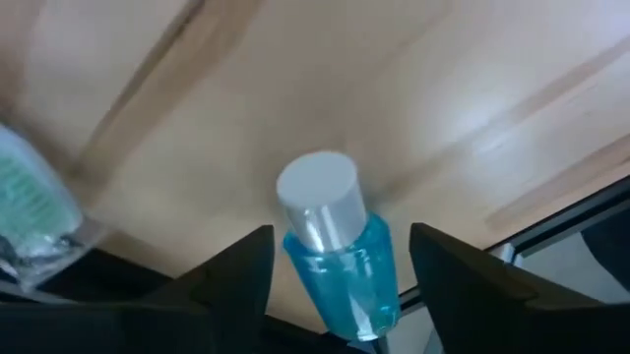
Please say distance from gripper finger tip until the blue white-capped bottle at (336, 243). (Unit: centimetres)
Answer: 2.0 centimetres.
